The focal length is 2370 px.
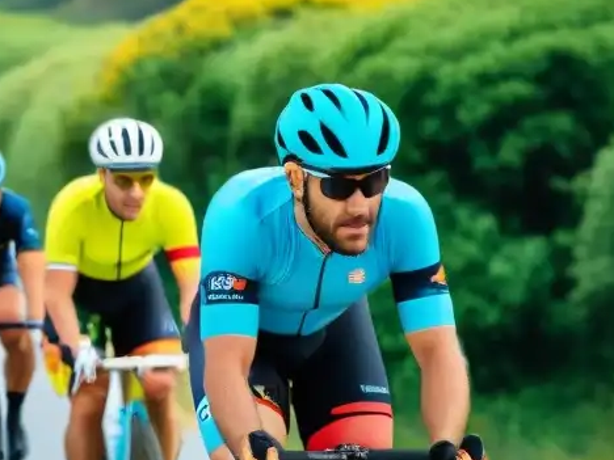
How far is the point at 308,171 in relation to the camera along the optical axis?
689 centimetres

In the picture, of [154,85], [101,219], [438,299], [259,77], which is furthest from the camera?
[154,85]

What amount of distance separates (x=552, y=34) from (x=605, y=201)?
2099mm

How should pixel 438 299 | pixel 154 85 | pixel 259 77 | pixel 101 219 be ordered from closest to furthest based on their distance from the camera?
pixel 438 299
pixel 101 219
pixel 259 77
pixel 154 85

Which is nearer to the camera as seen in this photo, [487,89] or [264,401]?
[264,401]

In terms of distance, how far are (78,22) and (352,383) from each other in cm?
5936

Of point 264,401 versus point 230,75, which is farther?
point 230,75

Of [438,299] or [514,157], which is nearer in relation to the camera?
[438,299]

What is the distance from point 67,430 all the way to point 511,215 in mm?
7723

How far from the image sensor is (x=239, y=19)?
26.8m

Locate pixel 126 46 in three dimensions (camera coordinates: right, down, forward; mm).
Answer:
(-2277, -2318, 29910)

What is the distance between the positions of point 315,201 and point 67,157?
23.7 m

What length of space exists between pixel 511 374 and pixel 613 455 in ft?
8.58

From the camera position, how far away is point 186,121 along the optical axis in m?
24.3

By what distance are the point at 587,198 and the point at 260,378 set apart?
1039 cm

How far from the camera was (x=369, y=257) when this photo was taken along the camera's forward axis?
727cm

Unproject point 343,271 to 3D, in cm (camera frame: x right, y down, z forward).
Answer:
(11, 13, 736)

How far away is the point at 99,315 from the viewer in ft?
37.8

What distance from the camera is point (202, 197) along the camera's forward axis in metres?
24.3

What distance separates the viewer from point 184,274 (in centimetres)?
1103

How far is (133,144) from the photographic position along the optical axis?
10.4 meters

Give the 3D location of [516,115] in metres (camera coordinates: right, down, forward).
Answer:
(1.60, -0.87, 18.23)

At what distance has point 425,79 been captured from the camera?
18.2m
